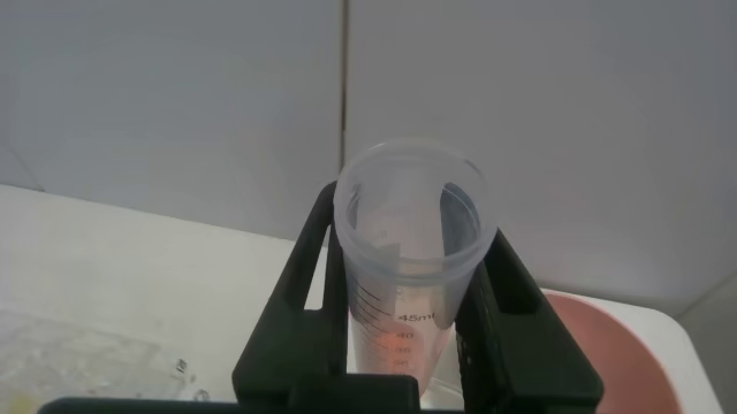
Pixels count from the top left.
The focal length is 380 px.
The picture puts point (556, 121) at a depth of 284 mm.
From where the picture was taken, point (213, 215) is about 442 mm away.
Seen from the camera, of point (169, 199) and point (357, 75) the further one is point (169, 199).
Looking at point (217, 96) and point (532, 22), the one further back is point (217, 96).
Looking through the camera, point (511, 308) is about 84 mm away.
